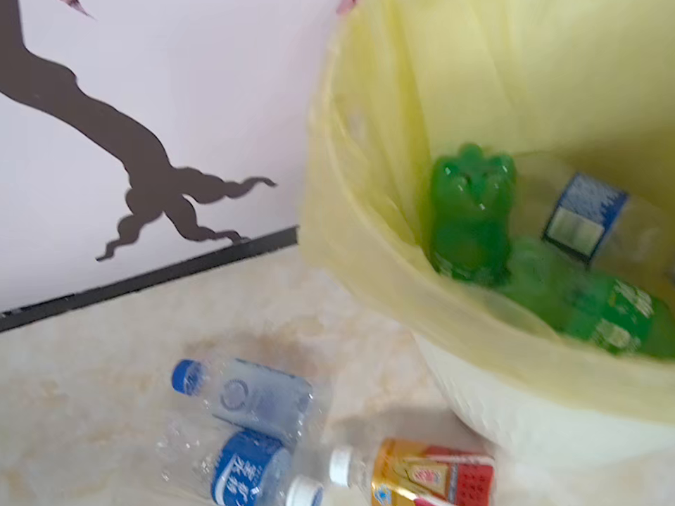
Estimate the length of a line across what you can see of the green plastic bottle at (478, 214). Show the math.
Real size ≈ 5.3 cm
Edge pixels: (433, 211), (508, 217)
Size in pixels = sqrt((508 - 433)^2 + (217 - 211)^2) = 75 px
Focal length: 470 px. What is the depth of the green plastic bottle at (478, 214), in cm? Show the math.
Distance from the camera = focal length * real size / size in pixels = 470 * 5.3 / 75 = 33.2 cm
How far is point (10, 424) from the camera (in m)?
0.568
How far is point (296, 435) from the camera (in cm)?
41.3
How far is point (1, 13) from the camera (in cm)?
36.6
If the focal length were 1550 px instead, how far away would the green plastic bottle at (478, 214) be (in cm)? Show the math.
Distance from the camera = focal length * real size / size in pixels = 1550 * 5.3 / 75 = 109.5 cm
